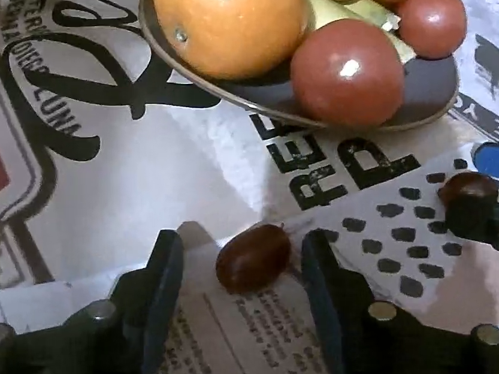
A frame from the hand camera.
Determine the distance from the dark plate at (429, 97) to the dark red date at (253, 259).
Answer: ~13.2cm
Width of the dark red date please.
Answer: ~2.8cm
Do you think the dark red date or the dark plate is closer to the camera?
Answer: the dark red date
